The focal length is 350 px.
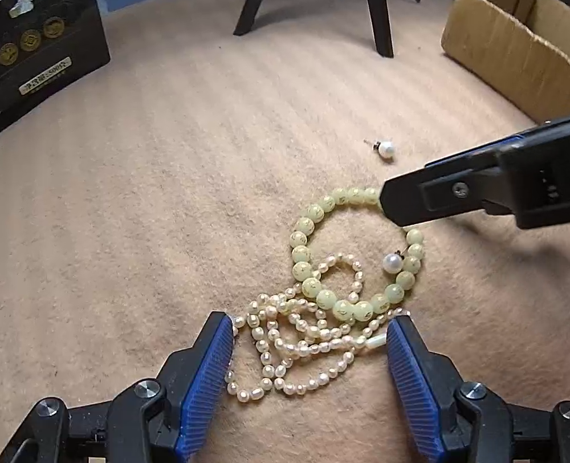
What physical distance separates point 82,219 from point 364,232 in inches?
5.32

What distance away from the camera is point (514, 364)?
0.374 feet

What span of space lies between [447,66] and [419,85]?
4.7 cm

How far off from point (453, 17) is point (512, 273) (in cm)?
19.4

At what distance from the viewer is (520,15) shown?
9.78 inches

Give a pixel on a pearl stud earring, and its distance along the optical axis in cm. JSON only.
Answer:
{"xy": [392, 262], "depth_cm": 13.7}

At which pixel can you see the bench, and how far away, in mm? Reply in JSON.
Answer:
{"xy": [106, 226], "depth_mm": 151}

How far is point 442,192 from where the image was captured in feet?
0.342

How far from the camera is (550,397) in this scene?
104 mm

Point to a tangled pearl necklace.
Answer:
(300, 340)

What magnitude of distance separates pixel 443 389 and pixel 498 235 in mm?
105

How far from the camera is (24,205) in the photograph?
0.159 meters

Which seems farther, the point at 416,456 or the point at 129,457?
the point at 416,456

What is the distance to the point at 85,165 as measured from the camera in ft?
0.568

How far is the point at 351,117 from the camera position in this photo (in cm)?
18.9

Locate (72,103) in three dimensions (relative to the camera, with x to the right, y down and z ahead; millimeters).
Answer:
(-154, -91, 207)

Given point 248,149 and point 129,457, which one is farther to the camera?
point 248,149

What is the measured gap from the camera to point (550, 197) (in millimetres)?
52

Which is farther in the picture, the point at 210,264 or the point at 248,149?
the point at 248,149

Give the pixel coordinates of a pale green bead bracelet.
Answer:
(351, 260)

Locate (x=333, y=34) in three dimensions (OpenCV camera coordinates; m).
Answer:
(0.036, -0.157, 0.247)
